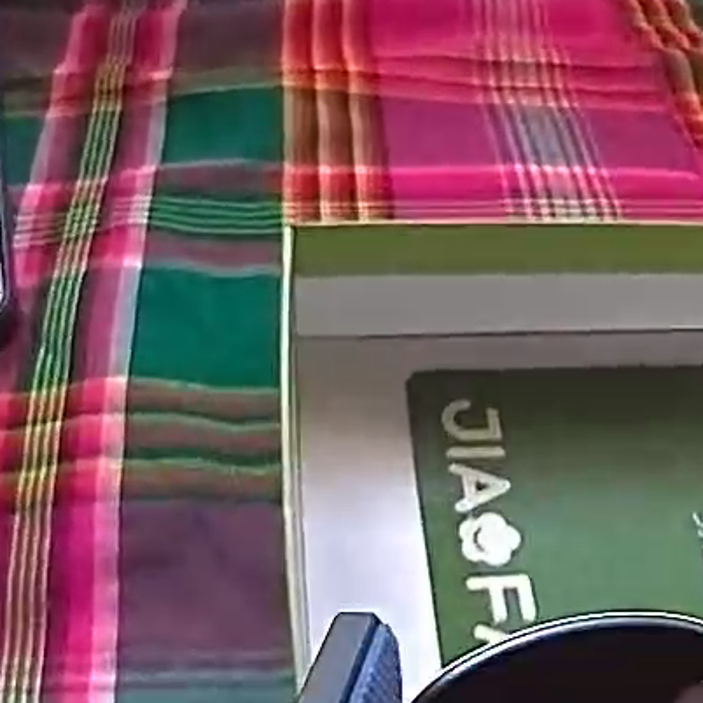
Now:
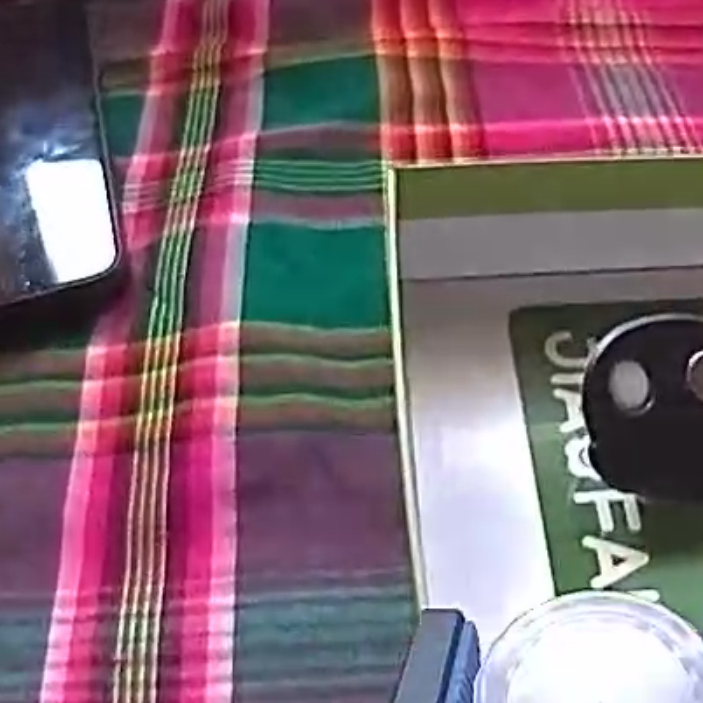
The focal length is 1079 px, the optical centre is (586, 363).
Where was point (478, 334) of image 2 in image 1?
[373, 400]
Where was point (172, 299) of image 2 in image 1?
[59, 348]
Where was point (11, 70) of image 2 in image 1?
out of view
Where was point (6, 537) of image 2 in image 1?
out of view
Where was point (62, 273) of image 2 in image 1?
out of view
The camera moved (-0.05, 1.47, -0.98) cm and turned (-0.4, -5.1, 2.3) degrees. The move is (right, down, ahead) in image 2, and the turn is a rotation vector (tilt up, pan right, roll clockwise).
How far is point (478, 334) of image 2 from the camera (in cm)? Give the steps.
Match in image 1: (373, 400)
Lens distortion: small
With the camera's turn undone = (373, 400) rotated by (0.4, 5.1, -2.3) degrees = (473, 399)
Parallax in y = 399 - 334 = 65 px
Pixels from centre = 399 - 363 = 36 px
Depth = (focal length * move down - pixels from centre * move ahead) / parallax = (1079 * 1.47 - 36 * (-0.98)) / 65 = (1586.13 - (-35.28)) / 65 = 1621.41 / 65 = 24.9 cm
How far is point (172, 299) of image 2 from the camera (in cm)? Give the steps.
Match in image 1: (59, 348)
Lens distortion: too large to triangulate
Depth ≈ 25.0 cm
